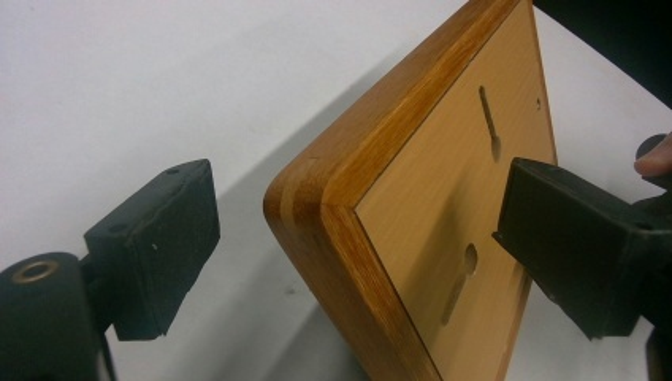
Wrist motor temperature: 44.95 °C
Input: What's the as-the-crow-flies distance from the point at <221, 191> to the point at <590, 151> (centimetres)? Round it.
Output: The segment joining the point at <221, 191> and the point at <590, 151> has a length of 28 centimetres.
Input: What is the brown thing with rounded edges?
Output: A wooden board or plaque
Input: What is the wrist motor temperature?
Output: The wrist motor temperature is 44.95 °C.
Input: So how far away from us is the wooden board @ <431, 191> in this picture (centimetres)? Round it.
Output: Relative to the camera, the wooden board @ <431, 191> sits at a depth of 9 centimetres.
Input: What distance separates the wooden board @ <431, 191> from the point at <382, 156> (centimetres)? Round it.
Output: The direct distance between the wooden board @ <431, 191> and the point at <382, 156> works out to 2 centimetres.
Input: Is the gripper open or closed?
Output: Open
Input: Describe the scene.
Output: A brown wooden board with rounded edges and slots cut into its flat face sits at an angle between two black gripper fingers. The background is a plain whitish surface with soft shadows, and part of a person's finger shows at the right edge.
